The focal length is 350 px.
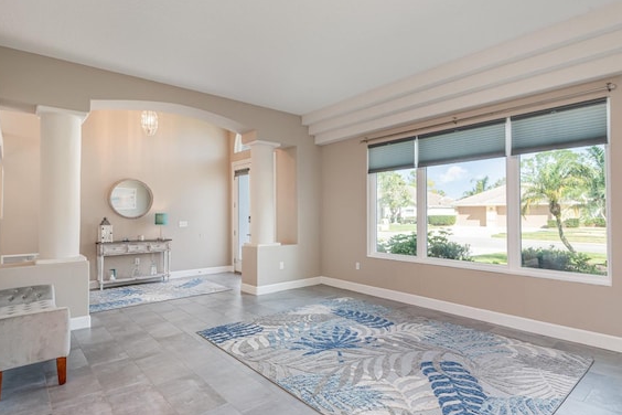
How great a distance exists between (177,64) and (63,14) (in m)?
1.19

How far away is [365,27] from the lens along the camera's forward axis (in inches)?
130

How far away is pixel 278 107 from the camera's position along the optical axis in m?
5.91

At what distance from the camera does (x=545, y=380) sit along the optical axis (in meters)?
2.75

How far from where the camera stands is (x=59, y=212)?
418cm

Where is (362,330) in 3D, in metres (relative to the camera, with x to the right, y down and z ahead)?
(0.59, 1.41, 3.99)

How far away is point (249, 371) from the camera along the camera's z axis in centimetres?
305

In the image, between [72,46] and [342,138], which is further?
[342,138]

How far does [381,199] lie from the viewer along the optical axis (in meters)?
5.90

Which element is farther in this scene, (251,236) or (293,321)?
(251,236)

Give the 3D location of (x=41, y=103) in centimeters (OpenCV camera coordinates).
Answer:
(-300, -116, 397)

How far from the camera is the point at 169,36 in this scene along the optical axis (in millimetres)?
3529

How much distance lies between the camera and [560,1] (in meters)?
2.84

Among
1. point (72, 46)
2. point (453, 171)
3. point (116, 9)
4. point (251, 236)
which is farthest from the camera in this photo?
point (251, 236)

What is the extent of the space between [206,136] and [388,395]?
7.09 meters

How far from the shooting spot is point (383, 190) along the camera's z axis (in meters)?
5.87

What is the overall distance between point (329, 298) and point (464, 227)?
2.31 meters

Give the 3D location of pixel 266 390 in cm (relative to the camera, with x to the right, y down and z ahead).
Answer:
(-34, 142, 273)

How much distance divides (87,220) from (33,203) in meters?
0.84

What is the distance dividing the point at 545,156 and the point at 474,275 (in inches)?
65.4

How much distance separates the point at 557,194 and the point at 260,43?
365 cm

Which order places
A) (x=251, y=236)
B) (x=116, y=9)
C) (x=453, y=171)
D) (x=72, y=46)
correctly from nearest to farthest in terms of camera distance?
(x=116, y=9)
(x=72, y=46)
(x=453, y=171)
(x=251, y=236)

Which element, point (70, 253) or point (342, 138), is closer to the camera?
point (70, 253)
